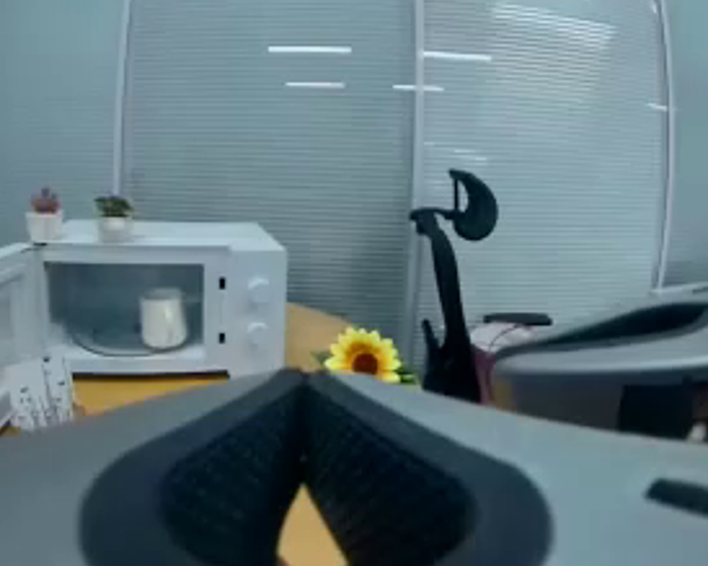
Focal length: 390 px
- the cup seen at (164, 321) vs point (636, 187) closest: the cup seen at (164, 321)
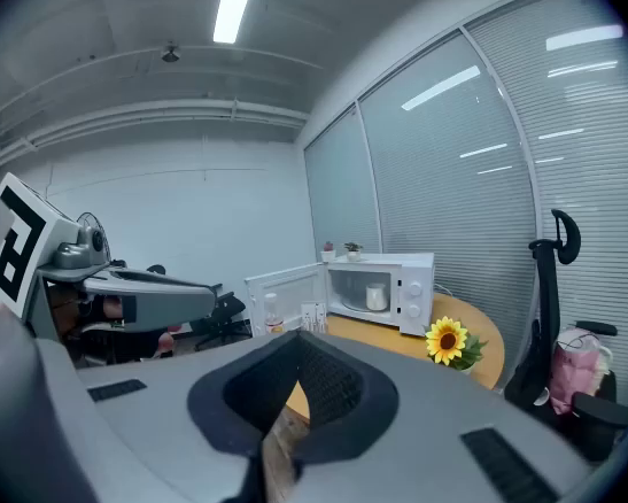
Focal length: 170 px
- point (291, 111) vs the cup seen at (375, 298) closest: the cup seen at (375, 298)
